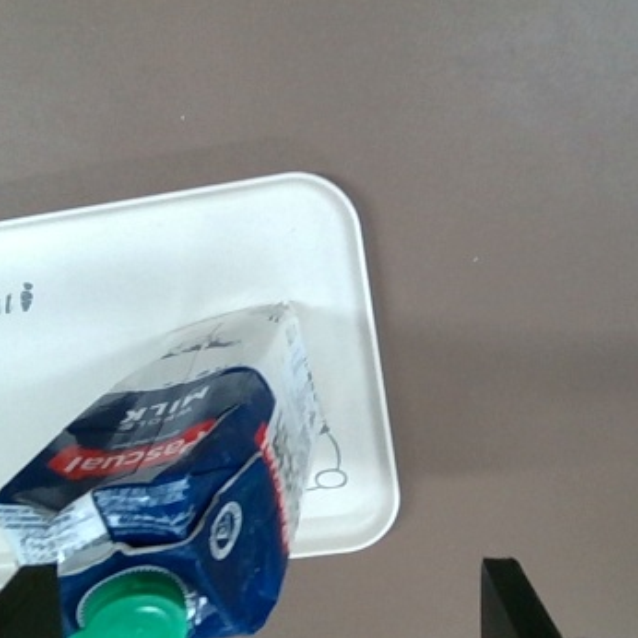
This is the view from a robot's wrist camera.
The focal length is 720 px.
From the wrist cam's point of view, where is the tray @ [93, 349] relative to the gripper's aim, horizontally and vertically? Answer: left: 11.3 centimetres; up: 1.2 centimetres
From the wrist cam's point of view, where is the carton @ [187, 474] relative to the gripper's aim, horizontally and vertically? Answer: left: 2.6 centimetres; up: 0.9 centimetres
Advance the TCP 55 centimetres along its approach direction: would it remain short of the tray @ [93, 349]? Answer: nope
The carton @ [187, 474] — how far ahead of the fingertips along the approach axis? Answer: 4.1 centimetres
